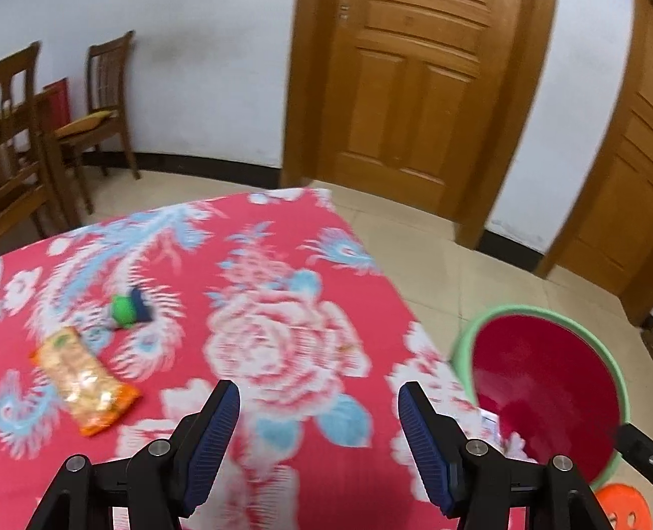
Question: Which sits closer to the camera, the orange snack wrapper located at 83,380 or the table located at 277,243, in this frame?
Answer: The orange snack wrapper

Question: Estimate the camera's range to the spot at 439,306. Report lengths in mm. Say it as you would aloud.
Answer: One thousand sixty-one millimetres

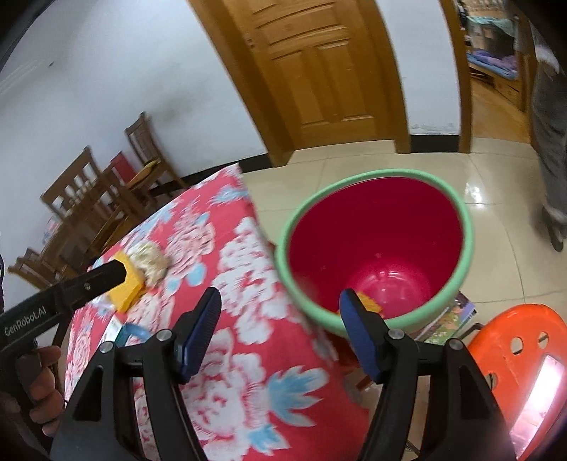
Question: Which sits closer to the camera, the spot at 130,284 or the spot at 212,142, in this frame?
Answer: The spot at 130,284

Question: Estimate the camera's range to the spot at 344,266. Report lengths in mm. Say it as you would aloud.
Answer: Four hundred twenty-nine millimetres

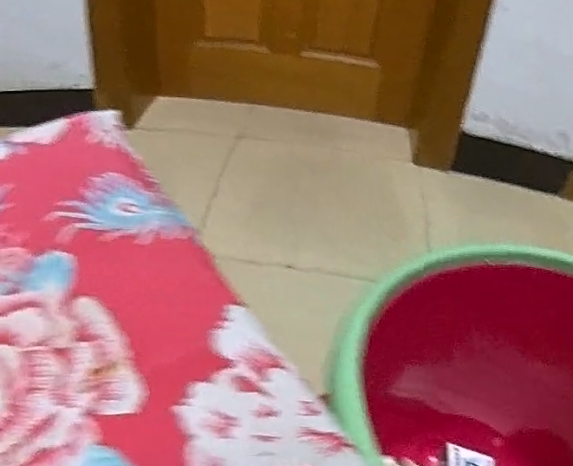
Question: Which sits closer to the camera, the spot at 256,208 or the flowered tablecloth located at 8,305, in this frame?
Answer: The flowered tablecloth located at 8,305

Question: Estimate the camera's range to the spot at 449,78. Report lengths in mm. Say it as you would aloud.
Answer: One thousand two hundred sixty-eight millimetres

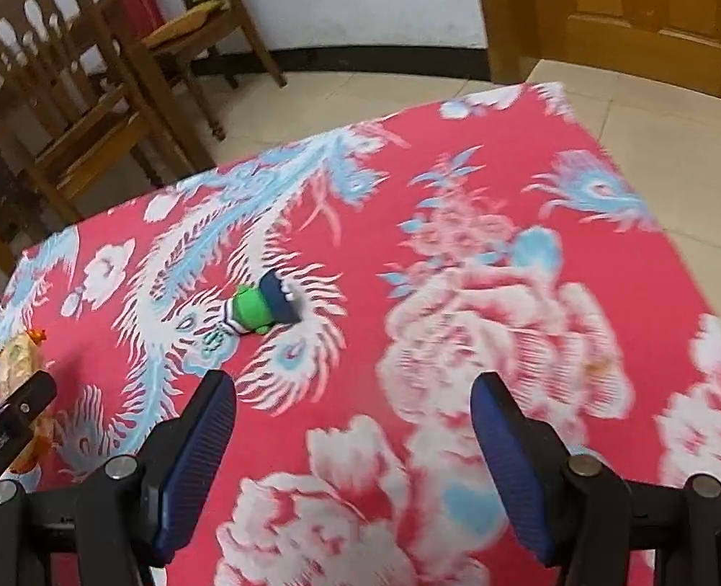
Question: Which sits closer to the camera, the spot at 495,511 or the packet located at 18,357, in this frame?
Answer: The spot at 495,511

Question: Estimate the camera's range to the spot at 377,373. Report lengths in mm. Say it as you would aloud.
Answer: Two hundred eleven millimetres

